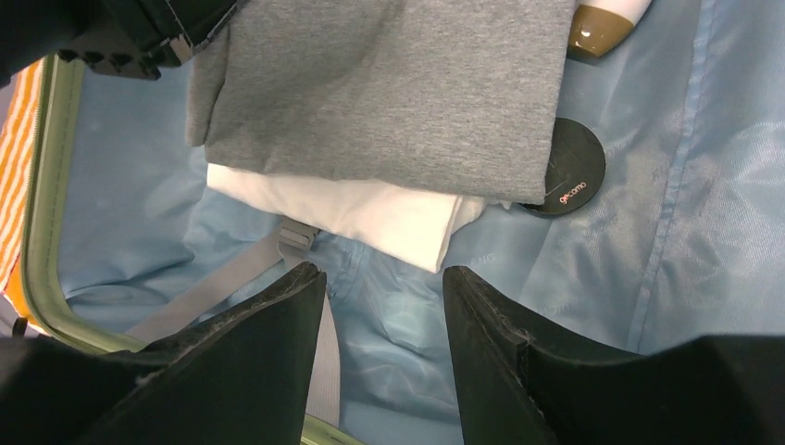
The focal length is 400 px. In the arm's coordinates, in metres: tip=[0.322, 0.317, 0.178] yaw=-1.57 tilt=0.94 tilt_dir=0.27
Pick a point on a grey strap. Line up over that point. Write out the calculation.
Grey strap: at (287, 243)
Where the gripper would land: (456, 250)
Gap right in the picture ≈ -0.131 m
Gap up in the picture ≈ 0.005 m
Picture right, in the arm's axes = (cos(yaw), sin(yaw)) = (cos(-1.57), sin(-1.57)) = (0.001, -1.000)
Picture up, in the arm's axes = (-sin(yaw), cos(yaw)) = (1.000, 0.001)
Move = gap right * picture right + gap up * picture up = -0.131 * (0.001, -1.000) + 0.005 * (1.000, 0.001) = (0.005, 0.131) m
Goal = tip + move = (0.322, 0.317) + (0.005, 0.131) = (0.327, 0.448) m
Length of the move = sqrt(0.005^2 + 0.131^2) = 0.131 m
Lined up to begin with (within 0.02 m)? 0.131 >= 0.02, so no
